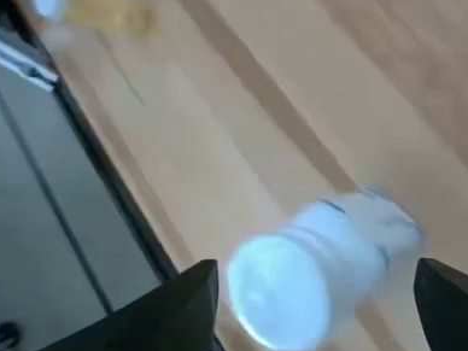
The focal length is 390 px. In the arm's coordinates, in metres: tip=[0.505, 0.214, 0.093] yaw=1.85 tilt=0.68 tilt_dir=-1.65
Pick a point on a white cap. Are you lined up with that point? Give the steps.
White cap: at (275, 274)
Going straight down, the gripper lands at: (349, 262)
Gap right in the image: about -0.017 m
Gap up in the image: about -0.002 m
Image right, in the arm's axes = (cos(yaw), sin(yaw)) = (cos(1.85), sin(1.85)) = (-0.276, 0.961)
Image up, in the arm's axes = (-sin(yaw), cos(yaw)) = (-0.961, -0.276)
Move = gap right * image right + gap up * image up = -0.017 * (-0.276, 0.961) + (-0.002) * (-0.961, -0.276) = (0.007, -0.016) m
Goal = tip + move = (0.505, 0.214) + (0.007, -0.016) = (0.512, 0.198) m
Distance to move = sqrt(0.007^2 + (-0.016)^2) = 0.017 m
Lined up (within 0.02 m)? 0.017 < 0.02, so yes
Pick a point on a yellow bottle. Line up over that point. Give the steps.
Yellow bottle: at (112, 10)
Going straight down, the gripper lands at: (349, 262)
Gap right in the image: about -0.182 m
Gap up in the image: about 0.123 m
Image right, in the arm's axes = (cos(yaw), sin(yaw)) = (cos(1.85), sin(1.85)) = (-0.276, 0.961)
Image up, in the arm's axes = (-sin(yaw), cos(yaw)) = (-0.961, -0.276)
Move = gap right * image right + gap up * image up = -0.182 * (-0.276, 0.961) + 0.123 * (-0.961, -0.276) = (-0.068, -0.209) m
Goal = tip + move = (0.505, 0.214) + (-0.068, -0.209) = (0.437, 0.005) m
Distance to move = sqrt((-0.068)^2 + (-0.209)^2) = 0.220 m
Lined up already (within 0.02 m)? 0.220 >= 0.02, so no
